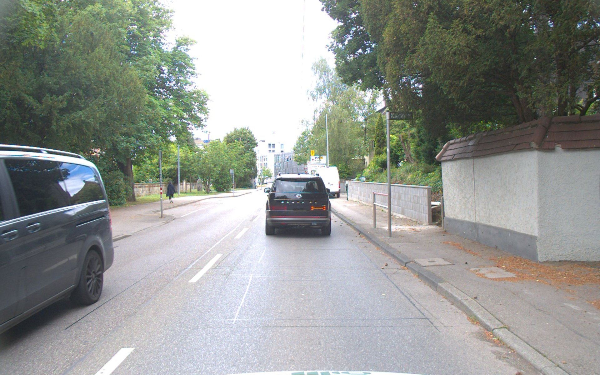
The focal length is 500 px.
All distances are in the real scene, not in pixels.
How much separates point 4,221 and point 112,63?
2070cm

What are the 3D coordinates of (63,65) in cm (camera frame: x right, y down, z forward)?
(-977, -459, 2044)

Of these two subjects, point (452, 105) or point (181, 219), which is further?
point (181, 219)

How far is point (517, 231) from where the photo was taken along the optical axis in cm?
909

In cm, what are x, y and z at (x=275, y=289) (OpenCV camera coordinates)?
(-40, 136, 688)

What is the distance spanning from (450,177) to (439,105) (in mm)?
2516

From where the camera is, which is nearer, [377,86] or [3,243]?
[3,243]

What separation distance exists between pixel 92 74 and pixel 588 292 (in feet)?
67.4

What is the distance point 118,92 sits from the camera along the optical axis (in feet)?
72.4

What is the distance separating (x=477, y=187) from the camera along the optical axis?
11096mm

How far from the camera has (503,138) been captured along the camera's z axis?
32.2 feet

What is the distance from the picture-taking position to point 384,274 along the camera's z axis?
7.88 meters

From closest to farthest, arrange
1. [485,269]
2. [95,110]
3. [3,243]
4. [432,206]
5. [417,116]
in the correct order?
[3,243]
[485,269]
[417,116]
[432,206]
[95,110]

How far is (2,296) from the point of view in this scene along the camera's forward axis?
435cm

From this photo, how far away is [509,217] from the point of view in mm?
9535

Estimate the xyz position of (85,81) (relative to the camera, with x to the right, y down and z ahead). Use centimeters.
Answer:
(-916, -411, 2106)

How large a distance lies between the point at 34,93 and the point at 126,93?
3797 mm

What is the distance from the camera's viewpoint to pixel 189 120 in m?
42.0

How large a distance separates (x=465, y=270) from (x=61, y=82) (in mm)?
19929

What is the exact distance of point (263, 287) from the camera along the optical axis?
6.99m

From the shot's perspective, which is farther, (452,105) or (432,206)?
(432,206)

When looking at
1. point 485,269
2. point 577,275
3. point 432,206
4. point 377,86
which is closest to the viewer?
point 577,275

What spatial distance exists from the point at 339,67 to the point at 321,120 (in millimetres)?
42288
